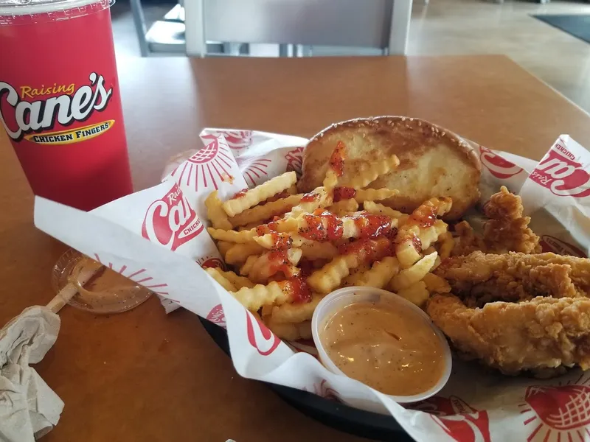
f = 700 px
In camera coordinates, the pile of french fries at (324, 244) has a depth of 338 millimeters.
In camera coordinates, the dipping sauce cup at (382, 342) has a depth of 310 millimeters.
In camera coordinates, the toasted bread at (414, 155) has a depth of 400 millimeters.
In camera coordinates, the clear plastic sauce cup at (377, 298) has a depth of 329 millimeters.
In camera coordinates, the spot at (248, 122) has a depth of 522 millimeters.
In camera coordinates, the spot at (10, 172) has a depth of 443 millimeters.
